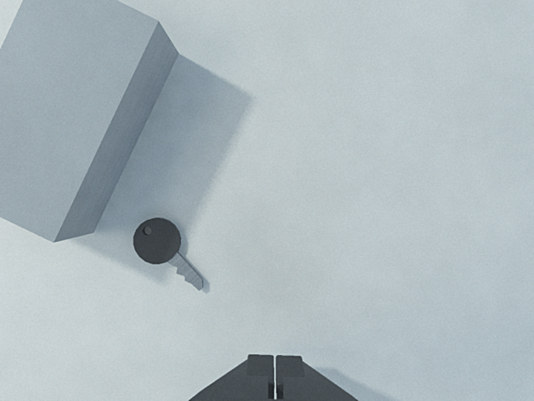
[request] What is the two-direction offset between the gripper axis and the key?
a: right by 50 mm, up by 47 mm
b: left by 50 mm, up by 47 mm
c: left by 50 mm, down by 47 mm
d: right by 50 mm, down by 47 mm
[reply] b
[request] What lateral and vertical jog brings the TCP onto the line toward the block?
a: right by 74 mm, down by 102 mm
b: left by 74 mm, down by 102 mm
c: left by 74 mm, up by 102 mm
d: right by 74 mm, up by 102 mm
[reply] c
[request] Vertically, in the gripper's view, how far is pixel (245, 287) from the jaws' center line?
a: down by 29 mm
b: up by 29 mm
[reply] b
[request] left shift needed to align gripper with pixel (334, 143)?
a: Yes
b: No
[reply] b
[request] Does pixel (245, 287) lie left or right of the jaws?
a: right
b: left
[reply] b
[request] What horizontal-and-vertical displacement aligns the gripper with pixel (196, 388)?
a: left by 36 mm, down by 18 mm
b: right by 36 mm, down by 18 mm
[reply] a
